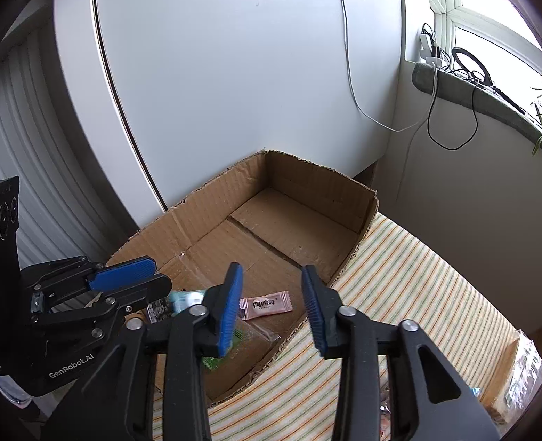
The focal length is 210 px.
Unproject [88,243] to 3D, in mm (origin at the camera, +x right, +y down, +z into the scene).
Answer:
(-345, 45, 295)

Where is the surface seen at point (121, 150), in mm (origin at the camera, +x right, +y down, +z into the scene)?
(-144, -67, 162)

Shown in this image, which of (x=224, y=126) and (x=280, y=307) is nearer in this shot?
(x=280, y=307)

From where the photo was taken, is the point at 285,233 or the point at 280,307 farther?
the point at 285,233

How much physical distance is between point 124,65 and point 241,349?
0.277 m

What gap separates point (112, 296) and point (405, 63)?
695mm

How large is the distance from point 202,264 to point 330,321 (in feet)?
0.618

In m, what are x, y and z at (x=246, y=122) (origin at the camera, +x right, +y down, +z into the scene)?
(-0.030, -0.122, 0.247)

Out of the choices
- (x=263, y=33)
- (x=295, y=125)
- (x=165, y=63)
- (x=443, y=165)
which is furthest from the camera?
(x=443, y=165)

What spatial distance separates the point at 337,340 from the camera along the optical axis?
0.066 metres

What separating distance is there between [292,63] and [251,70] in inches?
2.61

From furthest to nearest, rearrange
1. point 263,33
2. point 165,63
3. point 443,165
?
1. point 443,165
2. point 263,33
3. point 165,63

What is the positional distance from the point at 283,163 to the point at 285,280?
149 millimetres

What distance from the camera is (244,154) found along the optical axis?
274 millimetres

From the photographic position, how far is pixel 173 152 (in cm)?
20.9

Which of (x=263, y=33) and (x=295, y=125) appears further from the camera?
(x=295, y=125)

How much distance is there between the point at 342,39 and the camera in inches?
9.59

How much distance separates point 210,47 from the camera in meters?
0.159

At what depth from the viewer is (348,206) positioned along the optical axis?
0.237 metres

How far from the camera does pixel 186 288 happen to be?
0.690ft

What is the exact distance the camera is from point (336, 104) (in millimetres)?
328

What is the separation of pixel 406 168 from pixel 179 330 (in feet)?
2.197

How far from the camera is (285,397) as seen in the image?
0.448 feet
